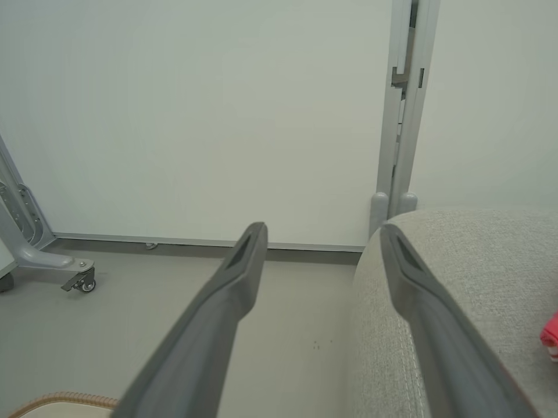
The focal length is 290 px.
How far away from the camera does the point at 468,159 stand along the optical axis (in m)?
0.558

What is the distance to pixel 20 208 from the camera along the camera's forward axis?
0.822 m

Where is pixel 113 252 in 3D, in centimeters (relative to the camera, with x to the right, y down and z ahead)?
(-50.4, 13.5, 92.9)

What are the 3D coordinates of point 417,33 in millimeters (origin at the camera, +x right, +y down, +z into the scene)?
(249, -318, 479)

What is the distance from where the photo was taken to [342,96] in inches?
22.01

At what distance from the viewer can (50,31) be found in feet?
2.022

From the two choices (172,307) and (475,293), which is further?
(172,307)

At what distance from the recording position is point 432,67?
1.631 ft

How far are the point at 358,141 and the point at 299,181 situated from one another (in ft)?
0.537

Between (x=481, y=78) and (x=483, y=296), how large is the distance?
0.469 metres

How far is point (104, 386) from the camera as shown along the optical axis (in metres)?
0.555

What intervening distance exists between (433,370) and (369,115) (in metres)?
0.574

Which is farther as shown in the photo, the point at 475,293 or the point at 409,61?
the point at 409,61

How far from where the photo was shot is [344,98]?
561 mm

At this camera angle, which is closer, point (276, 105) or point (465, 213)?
point (465, 213)

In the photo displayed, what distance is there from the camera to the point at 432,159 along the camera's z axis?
22.65 inches

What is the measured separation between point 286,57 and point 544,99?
50.2 cm

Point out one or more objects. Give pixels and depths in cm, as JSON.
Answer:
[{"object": "castor", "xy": [83, 284], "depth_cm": 76.4}]
